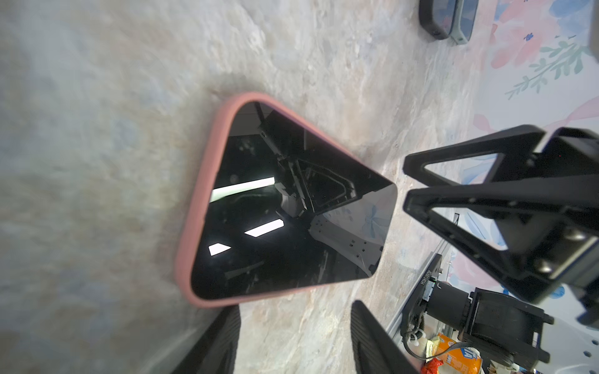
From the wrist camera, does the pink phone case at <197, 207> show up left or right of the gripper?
left
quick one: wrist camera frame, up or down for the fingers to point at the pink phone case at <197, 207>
up
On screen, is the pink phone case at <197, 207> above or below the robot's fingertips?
above
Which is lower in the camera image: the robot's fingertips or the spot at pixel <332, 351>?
the spot at pixel <332, 351>
